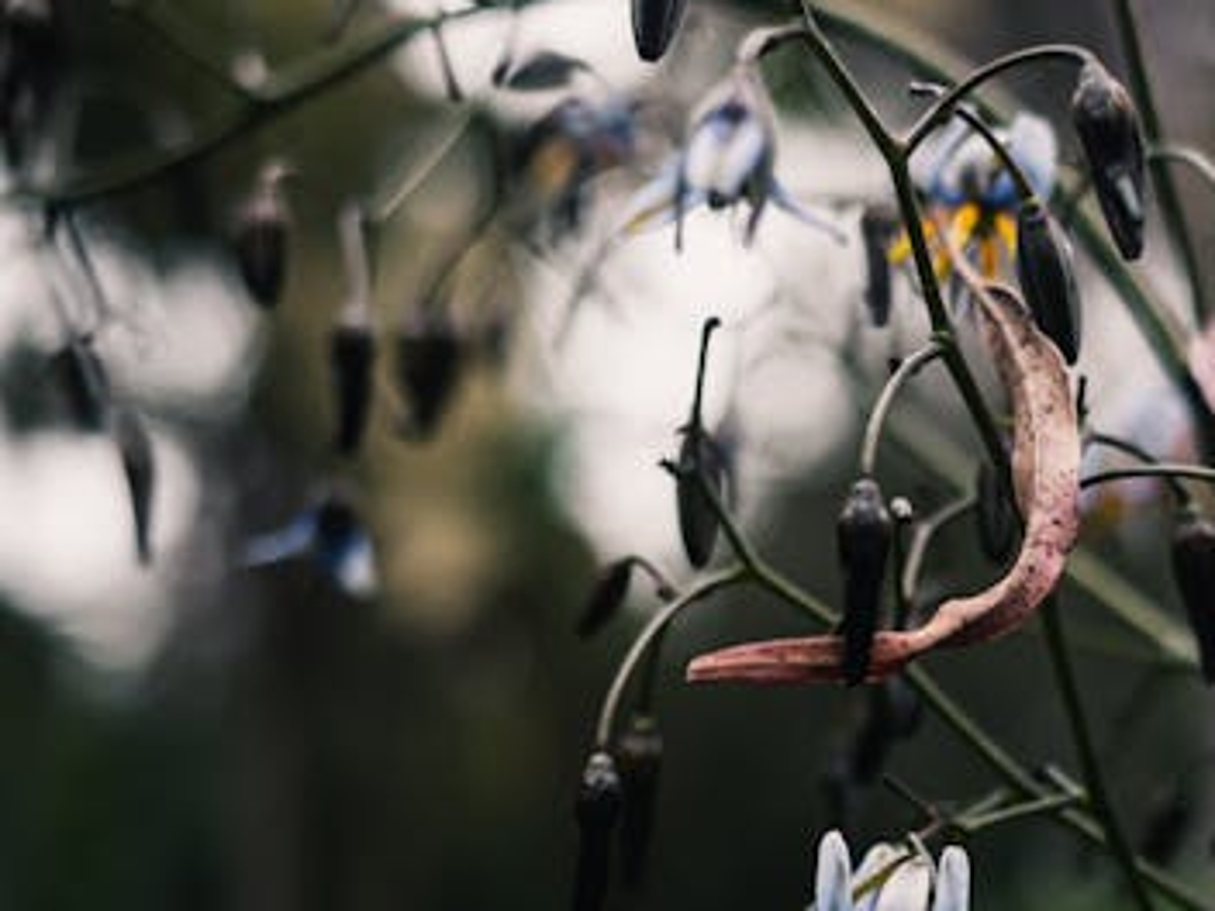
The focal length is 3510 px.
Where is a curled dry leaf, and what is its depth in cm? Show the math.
Position in the image: (1037, 508)
Opposite edges: (837, 681), (1071, 384)
Span in pixels = √((1071 − 837)² + (681 − 384)²) = 378 px
Actual span ≈ 2.2 cm
Distance from the camera = focal length × actual span / span in pixels = 3510 × 2.2 / 378 = 20.4 cm
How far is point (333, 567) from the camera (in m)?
0.28
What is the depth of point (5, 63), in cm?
25.1
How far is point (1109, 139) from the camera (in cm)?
21.0
